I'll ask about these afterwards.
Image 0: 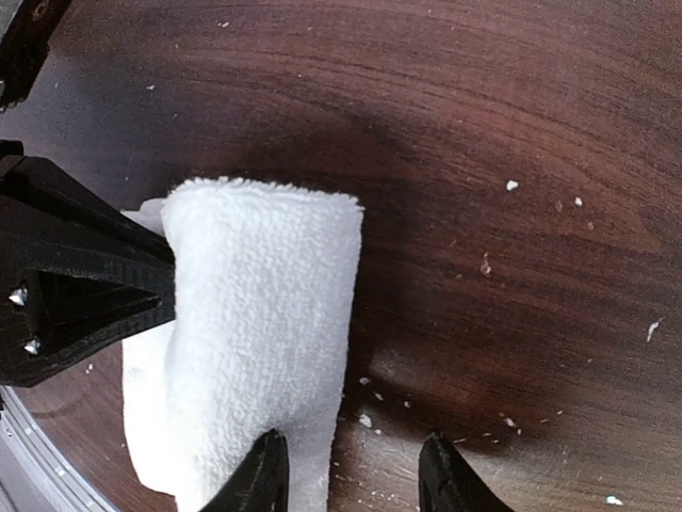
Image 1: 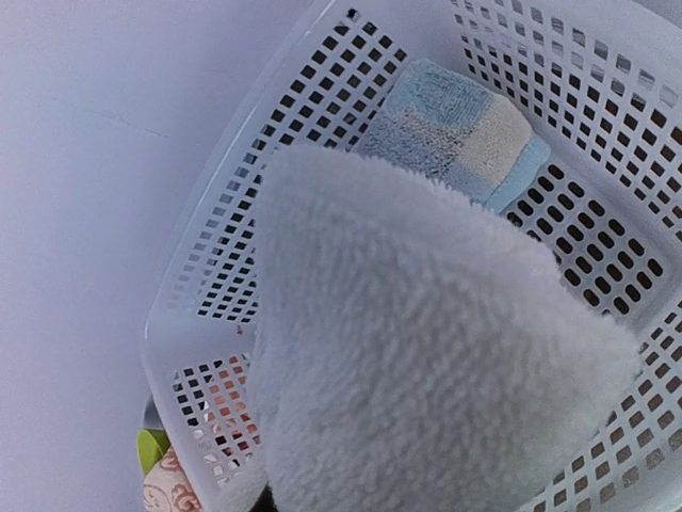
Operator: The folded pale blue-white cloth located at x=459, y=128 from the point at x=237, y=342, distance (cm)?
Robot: Approximately 24.8 cm
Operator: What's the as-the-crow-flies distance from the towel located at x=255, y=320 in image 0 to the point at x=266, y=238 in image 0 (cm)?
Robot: Approximately 2.1 cm
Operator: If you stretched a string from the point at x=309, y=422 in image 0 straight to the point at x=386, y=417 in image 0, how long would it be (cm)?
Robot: Approximately 3.0 cm
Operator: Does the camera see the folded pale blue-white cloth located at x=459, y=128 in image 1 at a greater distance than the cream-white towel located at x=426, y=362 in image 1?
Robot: Yes
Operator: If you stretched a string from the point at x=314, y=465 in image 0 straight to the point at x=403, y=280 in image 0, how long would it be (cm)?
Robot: Approximately 6.8 cm
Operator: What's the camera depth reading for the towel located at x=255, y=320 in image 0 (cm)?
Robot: Approximately 8.8 cm
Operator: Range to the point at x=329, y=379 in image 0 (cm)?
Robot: Approximately 10.2 cm
